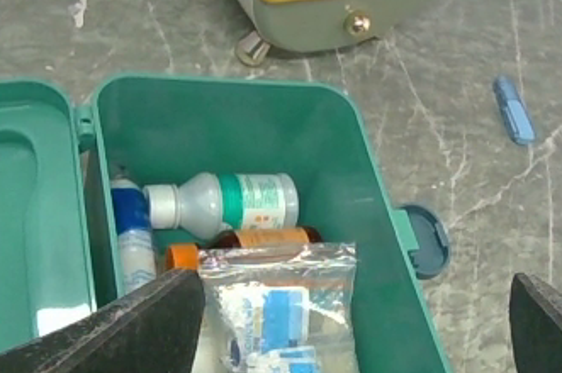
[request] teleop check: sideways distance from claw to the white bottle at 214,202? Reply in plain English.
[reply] Laterally, the white bottle at 214,202 lies away from the gripper tips by 11.1 cm to the left.
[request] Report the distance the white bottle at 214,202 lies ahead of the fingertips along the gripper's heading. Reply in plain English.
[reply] Depth-wise, along the approach, the white bottle at 214,202 lies in front of the fingers by 19.8 cm.
